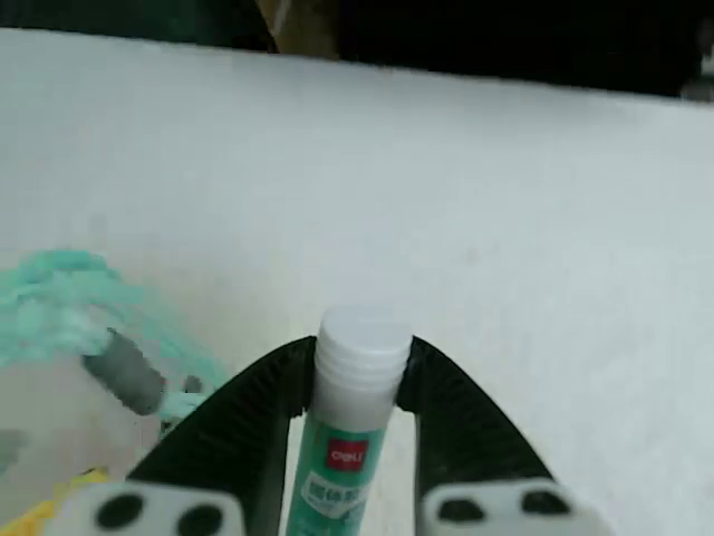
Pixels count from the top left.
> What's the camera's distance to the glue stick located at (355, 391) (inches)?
4.8 in
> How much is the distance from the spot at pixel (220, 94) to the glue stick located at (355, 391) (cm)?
40.8 cm
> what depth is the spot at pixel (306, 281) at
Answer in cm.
37.6 cm
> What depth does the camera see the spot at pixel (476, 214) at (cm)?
38.2 cm
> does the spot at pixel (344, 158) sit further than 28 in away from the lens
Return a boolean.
false
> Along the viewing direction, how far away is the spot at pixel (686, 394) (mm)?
315 mm
